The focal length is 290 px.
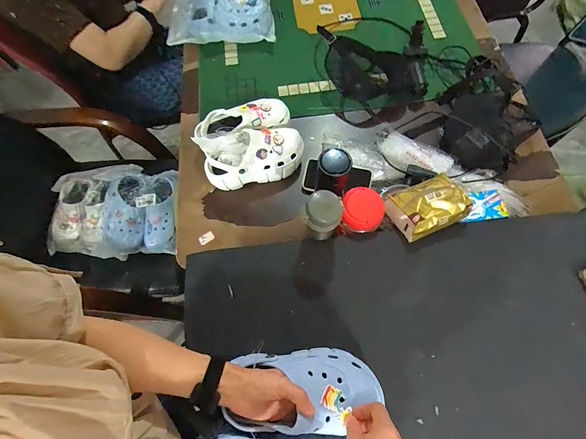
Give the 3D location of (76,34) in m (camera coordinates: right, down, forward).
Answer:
(-0.558, -0.478, 0.756)

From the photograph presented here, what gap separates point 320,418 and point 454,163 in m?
0.637

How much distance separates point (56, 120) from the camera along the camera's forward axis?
2.961 feet

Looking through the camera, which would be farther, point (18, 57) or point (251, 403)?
point (18, 57)

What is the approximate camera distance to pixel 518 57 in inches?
46.25

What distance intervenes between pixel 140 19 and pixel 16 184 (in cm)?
62.8

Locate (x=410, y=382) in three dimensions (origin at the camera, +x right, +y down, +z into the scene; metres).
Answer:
(0.199, 0.276, 0.496)

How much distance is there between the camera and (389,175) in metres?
0.737

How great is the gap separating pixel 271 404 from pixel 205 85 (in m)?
0.943

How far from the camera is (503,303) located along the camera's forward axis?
1.743 feet

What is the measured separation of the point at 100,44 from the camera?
31.38 inches

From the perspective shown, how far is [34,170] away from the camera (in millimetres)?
926

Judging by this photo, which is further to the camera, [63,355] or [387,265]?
[387,265]

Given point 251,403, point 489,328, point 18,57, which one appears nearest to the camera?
point 251,403

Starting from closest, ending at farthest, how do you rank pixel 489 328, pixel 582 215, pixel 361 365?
pixel 361 365, pixel 489 328, pixel 582 215

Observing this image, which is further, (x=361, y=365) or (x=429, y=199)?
(x=429, y=199)

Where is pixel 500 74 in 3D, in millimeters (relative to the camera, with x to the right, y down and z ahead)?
(556, -388, 783)

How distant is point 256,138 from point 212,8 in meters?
0.460

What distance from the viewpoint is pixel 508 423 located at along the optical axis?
45.3cm

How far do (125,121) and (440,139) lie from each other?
95.1 centimetres

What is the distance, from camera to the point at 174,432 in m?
0.396

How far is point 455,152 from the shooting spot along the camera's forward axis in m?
0.735

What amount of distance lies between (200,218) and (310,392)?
1.526ft
